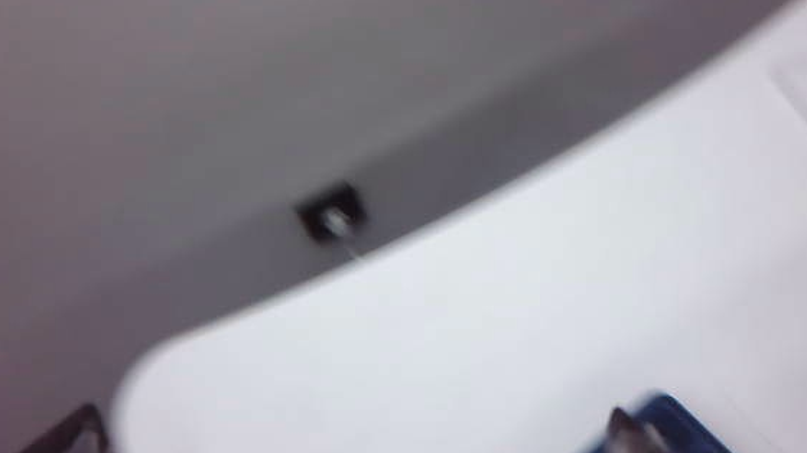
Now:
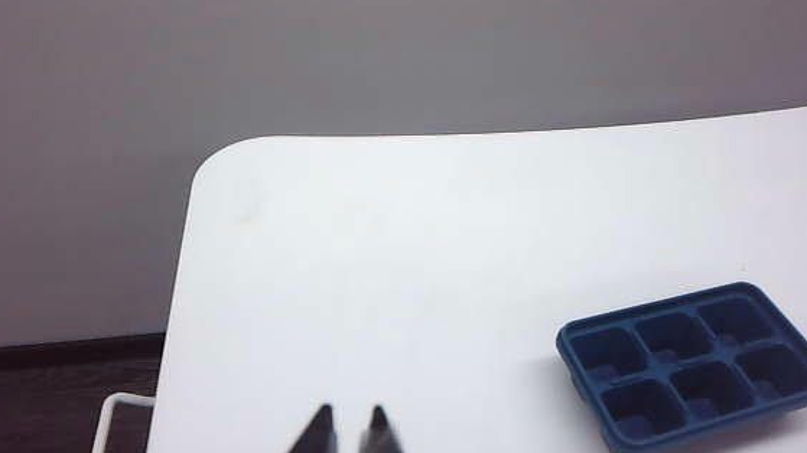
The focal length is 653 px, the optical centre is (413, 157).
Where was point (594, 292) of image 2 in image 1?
[526, 426]
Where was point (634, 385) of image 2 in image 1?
out of view
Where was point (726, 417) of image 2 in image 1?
out of view
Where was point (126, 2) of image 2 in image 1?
out of view
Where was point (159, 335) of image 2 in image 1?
hidden
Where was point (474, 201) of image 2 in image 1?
[391, 354]
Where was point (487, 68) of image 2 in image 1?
[363, 97]
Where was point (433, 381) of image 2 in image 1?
out of view
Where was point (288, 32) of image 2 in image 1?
[151, 148]
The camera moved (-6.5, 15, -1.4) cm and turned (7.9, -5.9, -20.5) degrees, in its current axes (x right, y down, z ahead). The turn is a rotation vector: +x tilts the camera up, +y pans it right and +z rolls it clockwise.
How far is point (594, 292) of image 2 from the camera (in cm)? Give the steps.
In image 1: (526, 426)
Lens distortion: small
With the camera's turn undone = (526, 426) rotated by (-7.9, 5.9, 20.5) degrees = (478, 580)
Disparity in y = 580 - 292 = 288 px
Pixels from centre = 580 - 157 = 423 px
Depth = (focal length × move down - pixels from centre × move ahead) / disparity = (653 × 15 - 423 × (-1.4)) / 288 = (9795 - (-592.2)) / 288 = 10387.2 / 288 = 36.1 cm
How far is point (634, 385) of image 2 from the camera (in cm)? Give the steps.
In image 1: out of view, so can't triangulate
Estimated depth ≈ 29.8 cm
